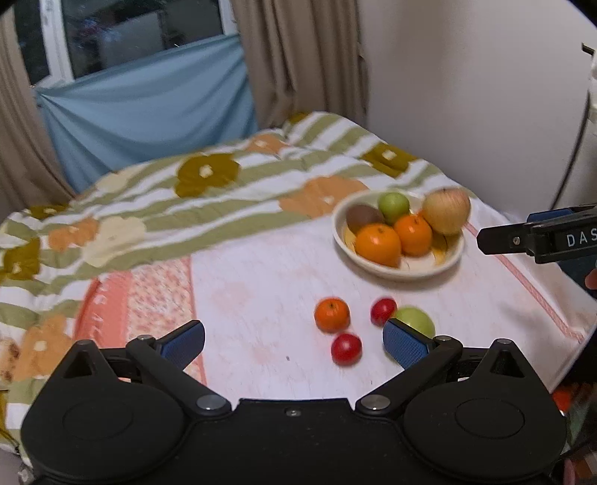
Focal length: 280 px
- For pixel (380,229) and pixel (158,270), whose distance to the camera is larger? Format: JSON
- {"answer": "pixel (158,270)"}
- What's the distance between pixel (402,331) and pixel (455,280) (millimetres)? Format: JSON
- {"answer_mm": 270}
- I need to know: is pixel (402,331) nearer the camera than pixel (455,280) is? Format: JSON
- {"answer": true}
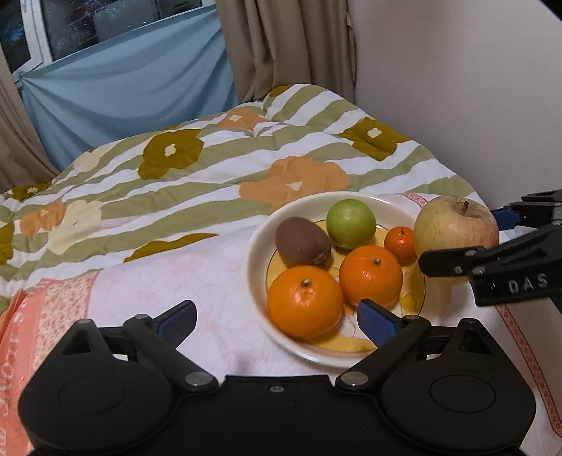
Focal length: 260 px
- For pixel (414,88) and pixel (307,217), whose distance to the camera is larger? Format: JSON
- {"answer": "pixel (414,88)"}
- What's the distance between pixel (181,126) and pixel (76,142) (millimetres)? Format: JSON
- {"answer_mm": 692}
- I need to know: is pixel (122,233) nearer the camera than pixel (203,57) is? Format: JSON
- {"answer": true}
